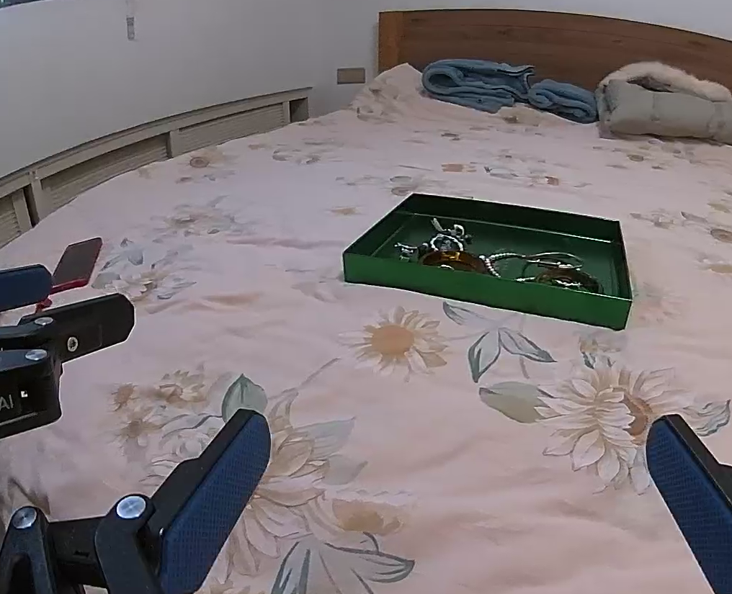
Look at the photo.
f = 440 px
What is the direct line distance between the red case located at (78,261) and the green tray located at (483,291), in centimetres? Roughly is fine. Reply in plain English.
Measured point to point, the red case located at (78,261) and the green tray located at (483,291) are 63 cm apart.

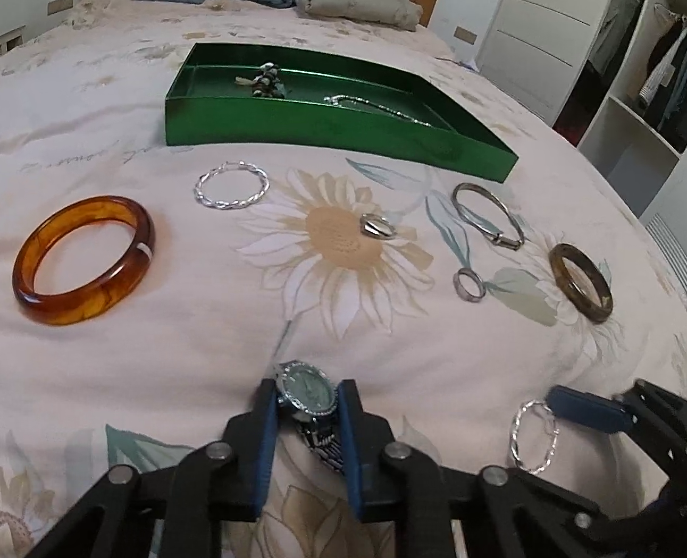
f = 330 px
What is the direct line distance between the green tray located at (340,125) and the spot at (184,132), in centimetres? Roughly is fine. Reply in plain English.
Measured point to point, the green tray located at (340,125) and the spot at (184,132) are 10 cm apart.

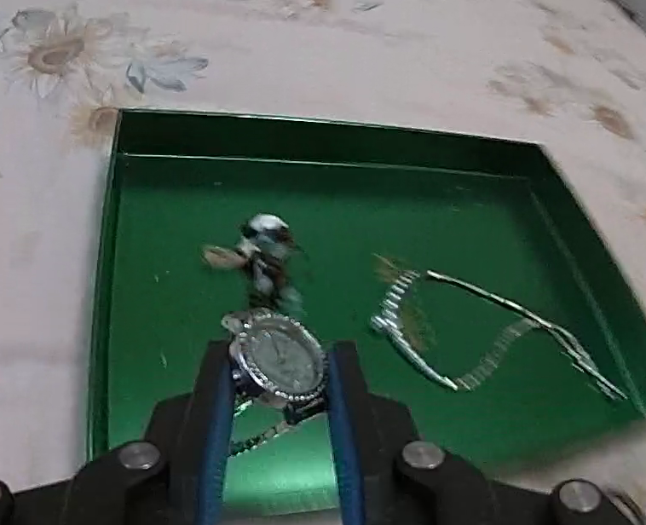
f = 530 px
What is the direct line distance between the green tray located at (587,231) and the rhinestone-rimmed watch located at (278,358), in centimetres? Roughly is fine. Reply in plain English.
Measured point to point, the green tray located at (587,231) and the rhinestone-rimmed watch located at (278,358) are 29 cm apart.

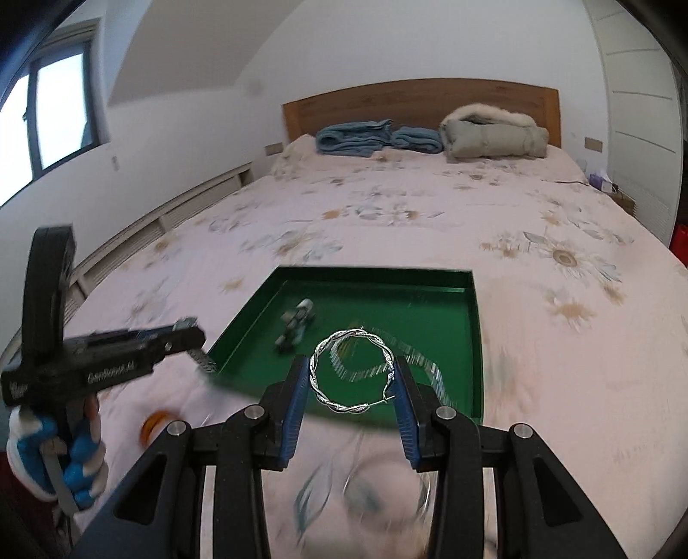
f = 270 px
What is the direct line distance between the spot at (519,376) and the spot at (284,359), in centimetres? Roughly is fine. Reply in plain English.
Measured point to point, the spot at (519,376) and the spot at (284,359) are 27 cm apart.

